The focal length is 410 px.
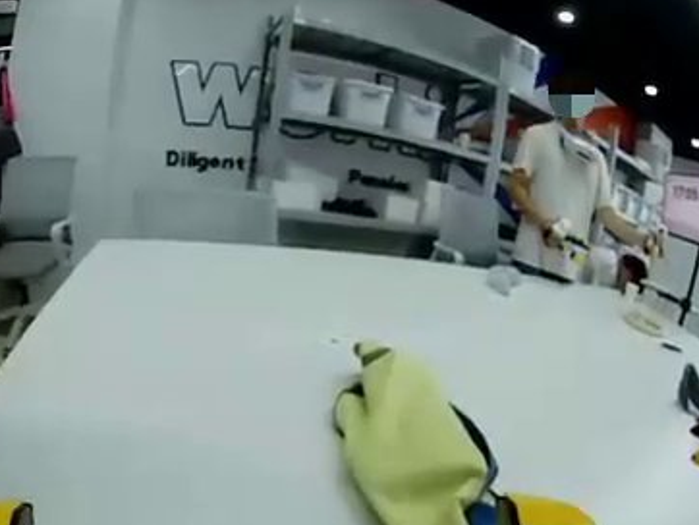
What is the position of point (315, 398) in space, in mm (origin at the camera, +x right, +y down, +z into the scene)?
(-38, 163, 474)

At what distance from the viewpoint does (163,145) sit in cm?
244.0

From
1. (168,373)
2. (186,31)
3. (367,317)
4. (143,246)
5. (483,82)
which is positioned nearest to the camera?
(168,373)

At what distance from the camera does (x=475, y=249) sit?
239.6cm

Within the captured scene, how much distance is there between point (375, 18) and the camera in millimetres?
2768

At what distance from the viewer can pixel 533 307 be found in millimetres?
1116

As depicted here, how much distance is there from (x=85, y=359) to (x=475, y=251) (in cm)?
225.2

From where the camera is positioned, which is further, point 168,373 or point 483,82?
point 483,82

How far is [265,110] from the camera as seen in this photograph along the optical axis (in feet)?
8.350

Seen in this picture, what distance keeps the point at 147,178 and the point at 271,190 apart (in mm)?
944

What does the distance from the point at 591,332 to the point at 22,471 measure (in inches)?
49.21

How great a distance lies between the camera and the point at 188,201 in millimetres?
1157

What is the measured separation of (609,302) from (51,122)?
3.045 metres

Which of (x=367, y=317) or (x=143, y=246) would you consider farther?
(x=143, y=246)

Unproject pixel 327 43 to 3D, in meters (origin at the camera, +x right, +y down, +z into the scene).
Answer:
(-0.074, -1.410, 2.372)

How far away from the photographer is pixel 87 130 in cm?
198.4

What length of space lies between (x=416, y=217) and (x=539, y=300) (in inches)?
61.35

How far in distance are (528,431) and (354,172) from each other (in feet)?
8.853

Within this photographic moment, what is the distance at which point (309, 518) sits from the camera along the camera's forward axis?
29.2 cm

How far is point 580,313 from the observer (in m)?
1.200

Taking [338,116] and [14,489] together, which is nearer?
[14,489]

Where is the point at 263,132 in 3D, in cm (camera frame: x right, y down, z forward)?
(-53.3, -87.4, 258.6)

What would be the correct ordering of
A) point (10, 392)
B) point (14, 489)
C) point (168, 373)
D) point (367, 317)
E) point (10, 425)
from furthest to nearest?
point (367, 317) → point (168, 373) → point (10, 392) → point (10, 425) → point (14, 489)
